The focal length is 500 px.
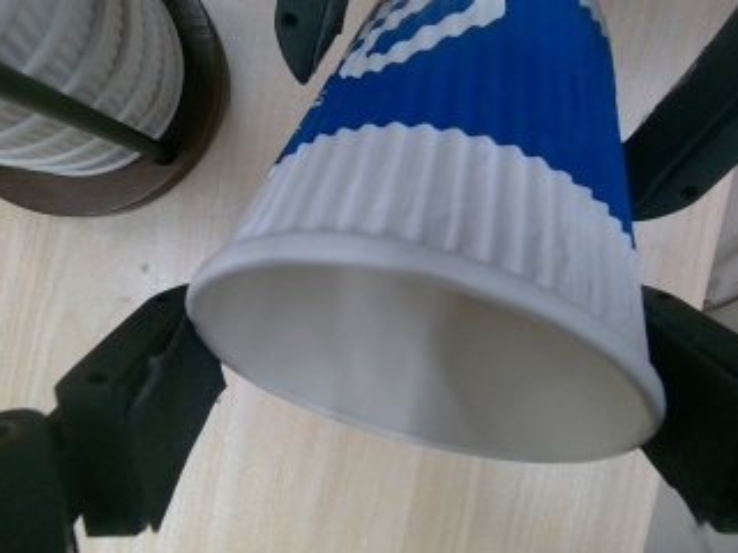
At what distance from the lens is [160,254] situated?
0.196m

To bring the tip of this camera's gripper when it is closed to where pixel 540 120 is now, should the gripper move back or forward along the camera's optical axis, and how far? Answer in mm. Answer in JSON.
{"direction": "back", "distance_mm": 51}

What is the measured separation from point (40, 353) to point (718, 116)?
0.744 ft

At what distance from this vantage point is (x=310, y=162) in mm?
60

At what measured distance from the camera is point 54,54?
0.353 ft

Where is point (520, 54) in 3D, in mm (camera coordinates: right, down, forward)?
(21, -31, 69)

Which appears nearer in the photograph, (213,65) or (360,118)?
(360,118)

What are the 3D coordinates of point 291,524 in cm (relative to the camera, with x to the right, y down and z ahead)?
(-3.2, 10.4, 20.8)

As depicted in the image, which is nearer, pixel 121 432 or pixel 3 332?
pixel 121 432

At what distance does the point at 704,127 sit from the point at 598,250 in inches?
2.04

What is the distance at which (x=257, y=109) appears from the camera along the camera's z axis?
195mm

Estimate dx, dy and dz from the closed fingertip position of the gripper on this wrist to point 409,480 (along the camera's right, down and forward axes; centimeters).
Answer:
(1.0, 7.9, 9.7)

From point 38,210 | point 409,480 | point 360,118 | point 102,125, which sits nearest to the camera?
point 360,118

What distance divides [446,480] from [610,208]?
0.581 feet

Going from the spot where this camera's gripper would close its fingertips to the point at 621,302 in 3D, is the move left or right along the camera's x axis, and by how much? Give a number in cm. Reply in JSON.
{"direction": "right", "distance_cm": 2.1}

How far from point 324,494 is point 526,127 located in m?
0.188

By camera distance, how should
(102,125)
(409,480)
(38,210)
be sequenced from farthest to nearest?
(409,480) > (38,210) > (102,125)

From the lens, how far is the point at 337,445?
20.7 cm

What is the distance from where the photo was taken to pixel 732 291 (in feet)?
0.994

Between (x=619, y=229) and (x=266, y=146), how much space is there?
15.9cm

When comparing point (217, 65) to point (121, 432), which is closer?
point (121, 432)

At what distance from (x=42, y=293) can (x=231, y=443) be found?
0.096 meters

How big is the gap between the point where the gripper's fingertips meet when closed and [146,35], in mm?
112

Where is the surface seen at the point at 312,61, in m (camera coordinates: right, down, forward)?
(-0.011, -0.042, 0.098)

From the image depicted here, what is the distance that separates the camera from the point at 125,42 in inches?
5.26

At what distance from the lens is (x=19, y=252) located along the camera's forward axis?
0.191 m

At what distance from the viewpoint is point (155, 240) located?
0.642 ft
